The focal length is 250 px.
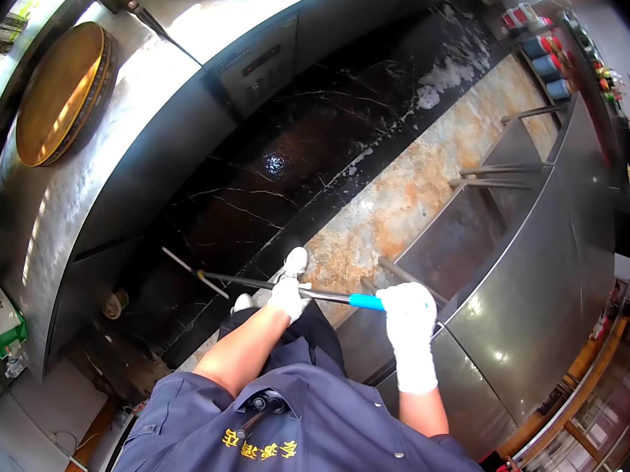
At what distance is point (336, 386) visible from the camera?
0.331 m

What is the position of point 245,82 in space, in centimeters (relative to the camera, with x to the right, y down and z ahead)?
(-23.3, -52.8, 72.6)

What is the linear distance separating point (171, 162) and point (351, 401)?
0.866m

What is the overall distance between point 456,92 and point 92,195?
6.472 ft

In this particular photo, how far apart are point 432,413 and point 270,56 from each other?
1.028 meters

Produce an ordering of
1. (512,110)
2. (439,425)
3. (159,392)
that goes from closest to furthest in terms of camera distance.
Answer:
(159,392)
(439,425)
(512,110)

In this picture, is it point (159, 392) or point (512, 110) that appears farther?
point (512, 110)

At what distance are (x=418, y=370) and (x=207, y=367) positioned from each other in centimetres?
35.1

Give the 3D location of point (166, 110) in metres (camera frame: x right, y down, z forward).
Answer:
(-0.355, -0.309, 0.478)

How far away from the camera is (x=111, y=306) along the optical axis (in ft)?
3.596

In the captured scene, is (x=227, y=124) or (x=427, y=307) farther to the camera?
(x=227, y=124)

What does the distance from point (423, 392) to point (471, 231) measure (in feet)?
4.147

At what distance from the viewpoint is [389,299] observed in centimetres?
40.2

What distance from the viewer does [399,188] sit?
1380 mm

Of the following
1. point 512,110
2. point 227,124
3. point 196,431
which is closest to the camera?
point 196,431

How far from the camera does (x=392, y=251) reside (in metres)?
1.480

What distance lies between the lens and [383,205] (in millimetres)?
1380

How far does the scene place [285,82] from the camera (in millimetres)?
1028

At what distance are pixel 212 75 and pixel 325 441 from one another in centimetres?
78.7

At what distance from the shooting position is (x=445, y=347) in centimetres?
69.9

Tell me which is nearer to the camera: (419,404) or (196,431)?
(196,431)

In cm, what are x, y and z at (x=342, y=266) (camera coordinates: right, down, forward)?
(15.7, 17.2, 143.7)

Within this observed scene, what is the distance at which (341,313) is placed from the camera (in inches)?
55.02
